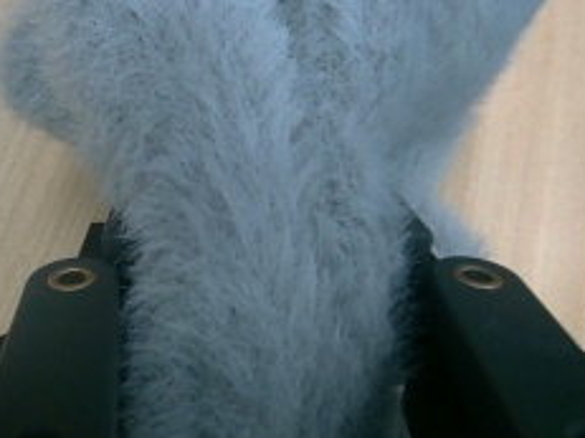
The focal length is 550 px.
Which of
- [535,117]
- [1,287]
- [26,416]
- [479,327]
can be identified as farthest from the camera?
[535,117]

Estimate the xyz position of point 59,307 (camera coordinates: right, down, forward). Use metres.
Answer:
(-0.030, 0.011, 0.067)

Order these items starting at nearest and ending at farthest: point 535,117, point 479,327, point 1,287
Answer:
point 479,327, point 1,287, point 535,117

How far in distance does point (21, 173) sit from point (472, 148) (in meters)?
0.137

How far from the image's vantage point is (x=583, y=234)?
197 mm

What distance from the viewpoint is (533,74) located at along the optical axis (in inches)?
8.03

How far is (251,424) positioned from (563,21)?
201mm

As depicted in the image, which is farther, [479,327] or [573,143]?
[573,143]

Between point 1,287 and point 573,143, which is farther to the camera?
point 573,143

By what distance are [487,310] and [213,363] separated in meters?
0.036

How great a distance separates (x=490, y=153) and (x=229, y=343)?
139mm

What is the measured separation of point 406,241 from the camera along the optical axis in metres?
0.087

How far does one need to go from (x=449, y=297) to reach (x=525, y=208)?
126 millimetres

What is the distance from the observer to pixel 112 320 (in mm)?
66

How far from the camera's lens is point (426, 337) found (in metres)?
0.083

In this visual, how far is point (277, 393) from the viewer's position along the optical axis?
7.6 centimetres

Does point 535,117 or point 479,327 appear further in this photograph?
point 535,117

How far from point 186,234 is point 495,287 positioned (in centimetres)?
4.3

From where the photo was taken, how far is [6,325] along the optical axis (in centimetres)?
12.2

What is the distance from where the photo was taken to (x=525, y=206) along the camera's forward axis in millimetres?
190

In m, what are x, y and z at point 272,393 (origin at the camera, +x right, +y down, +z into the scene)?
(-0.003, 0.024, 0.076)

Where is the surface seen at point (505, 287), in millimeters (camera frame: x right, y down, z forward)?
(28, 9, 80)

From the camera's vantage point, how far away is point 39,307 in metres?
0.066
